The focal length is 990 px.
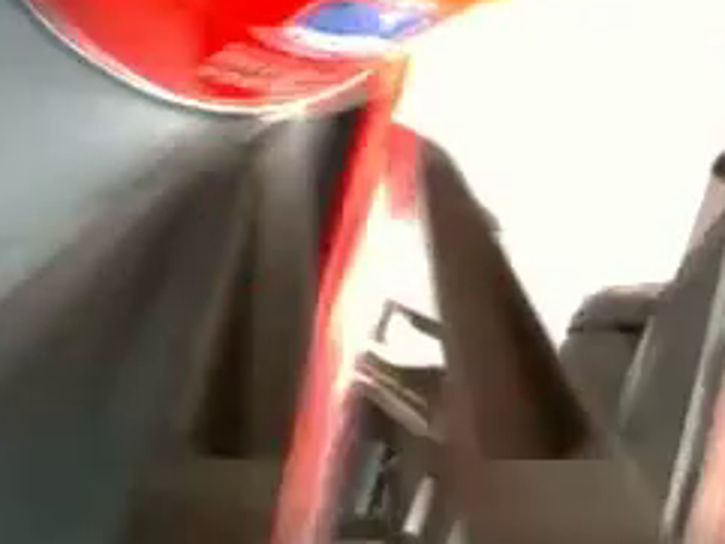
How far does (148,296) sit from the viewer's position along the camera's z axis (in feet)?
0.418

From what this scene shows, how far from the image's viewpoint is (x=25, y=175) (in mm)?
119

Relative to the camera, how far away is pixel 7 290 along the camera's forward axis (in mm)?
117

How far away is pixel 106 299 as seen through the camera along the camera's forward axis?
12.2 centimetres
